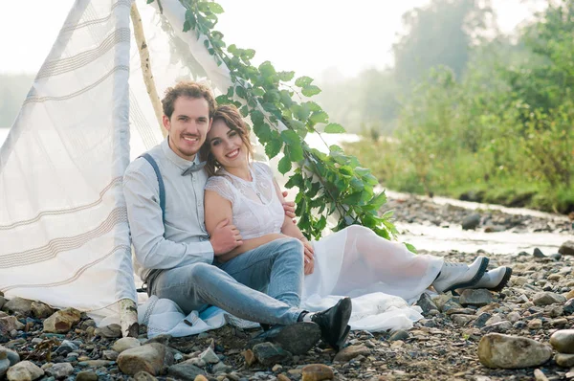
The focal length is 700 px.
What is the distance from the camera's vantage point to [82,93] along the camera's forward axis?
4172 mm

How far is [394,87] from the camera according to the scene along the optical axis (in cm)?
4047

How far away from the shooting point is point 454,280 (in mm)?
4301

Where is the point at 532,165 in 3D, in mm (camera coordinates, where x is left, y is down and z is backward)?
(-3433, -355, -9727)

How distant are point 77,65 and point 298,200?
1.72 metres

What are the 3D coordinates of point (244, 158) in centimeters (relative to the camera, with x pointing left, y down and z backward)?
(25, -19, -412)

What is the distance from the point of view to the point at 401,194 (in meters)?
12.5

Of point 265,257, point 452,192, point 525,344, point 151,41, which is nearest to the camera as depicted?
point 525,344

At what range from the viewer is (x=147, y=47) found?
4809 mm

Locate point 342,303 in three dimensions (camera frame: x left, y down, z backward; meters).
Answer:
(-0.24, 0.50, -3.09)

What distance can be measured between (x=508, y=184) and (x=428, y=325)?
24.2ft

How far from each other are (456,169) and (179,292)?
944cm

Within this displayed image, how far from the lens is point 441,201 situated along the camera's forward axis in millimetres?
11227

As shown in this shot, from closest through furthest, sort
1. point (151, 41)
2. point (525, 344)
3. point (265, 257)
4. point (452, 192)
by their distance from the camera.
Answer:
point (525, 344)
point (265, 257)
point (151, 41)
point (452, 192)

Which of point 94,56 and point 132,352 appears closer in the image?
point 132,352

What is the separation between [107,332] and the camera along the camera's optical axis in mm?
3660

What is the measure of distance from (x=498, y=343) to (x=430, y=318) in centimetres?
91

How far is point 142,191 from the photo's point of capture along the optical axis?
372cm

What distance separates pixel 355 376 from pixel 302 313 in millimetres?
398

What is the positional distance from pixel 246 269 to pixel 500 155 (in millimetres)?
8500

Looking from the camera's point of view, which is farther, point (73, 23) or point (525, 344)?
point (73, 23)

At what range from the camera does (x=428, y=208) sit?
1059cm

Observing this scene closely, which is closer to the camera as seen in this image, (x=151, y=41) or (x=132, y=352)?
(x=132, y=352)
